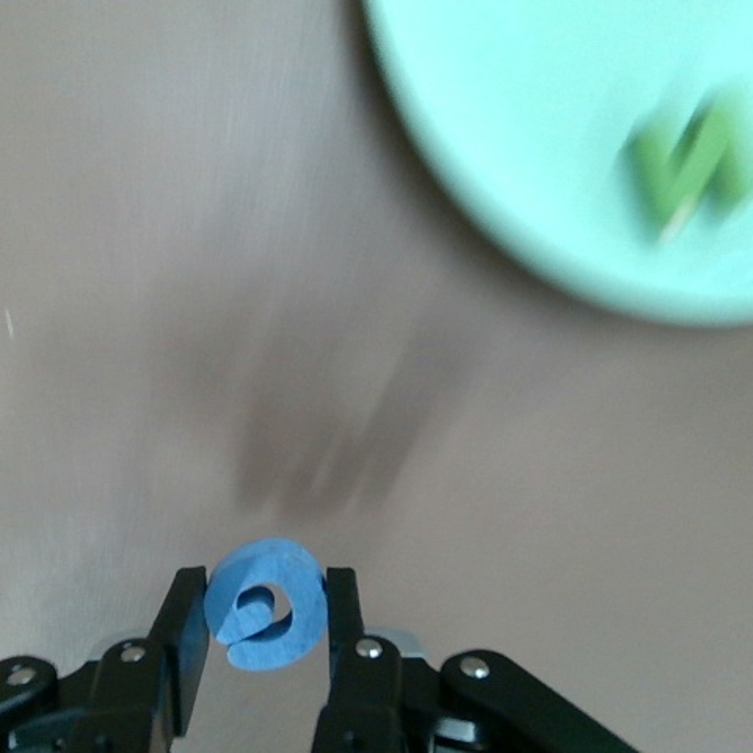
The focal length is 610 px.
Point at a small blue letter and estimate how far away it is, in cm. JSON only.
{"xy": [259, 606], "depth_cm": 14.9}
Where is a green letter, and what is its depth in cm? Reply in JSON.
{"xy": [691, 162], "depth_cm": 17.1}
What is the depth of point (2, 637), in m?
0.195
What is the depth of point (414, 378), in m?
0.188
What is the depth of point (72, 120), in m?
0.169
